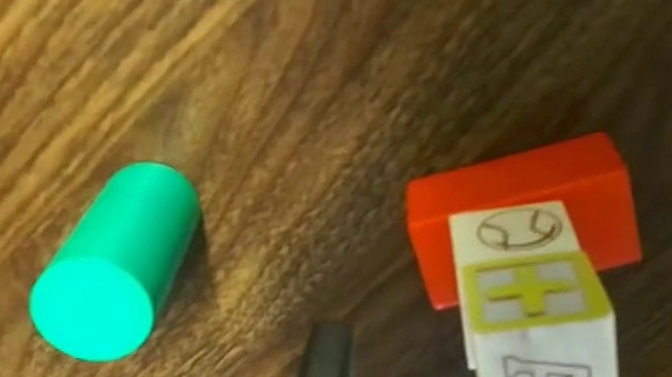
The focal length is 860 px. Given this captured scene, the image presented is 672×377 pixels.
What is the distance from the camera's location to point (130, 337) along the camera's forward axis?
8.31 inches

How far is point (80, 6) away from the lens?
24.0cm

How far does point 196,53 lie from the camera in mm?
243

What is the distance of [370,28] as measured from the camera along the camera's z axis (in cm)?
23.7

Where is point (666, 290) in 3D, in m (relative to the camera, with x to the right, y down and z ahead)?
(0.106, 0.032, 0.267)

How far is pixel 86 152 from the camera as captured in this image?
0.26 m

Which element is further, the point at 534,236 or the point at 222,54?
the point at 222,54

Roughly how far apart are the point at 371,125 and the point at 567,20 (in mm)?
61

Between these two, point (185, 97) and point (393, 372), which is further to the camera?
point (393, 372)

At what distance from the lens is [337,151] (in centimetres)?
25.3

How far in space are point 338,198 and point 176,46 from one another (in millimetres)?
62

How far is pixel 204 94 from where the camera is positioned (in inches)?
9.77

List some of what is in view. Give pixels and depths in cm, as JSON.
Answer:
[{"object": "dice", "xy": [542, 339], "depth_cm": 17.2}, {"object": "red block", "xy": [529, 173], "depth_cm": 23.5}, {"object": "cylinder", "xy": [114, 263], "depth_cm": 20.4}, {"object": "table", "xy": [295, 57], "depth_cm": 24.2}]

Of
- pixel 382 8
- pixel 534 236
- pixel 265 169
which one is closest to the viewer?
pixel 534 236

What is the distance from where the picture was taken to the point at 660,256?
0.26 metres

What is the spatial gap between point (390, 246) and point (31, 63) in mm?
113

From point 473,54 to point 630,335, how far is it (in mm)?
109

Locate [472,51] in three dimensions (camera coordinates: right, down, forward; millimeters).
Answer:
(37, -37, 238)
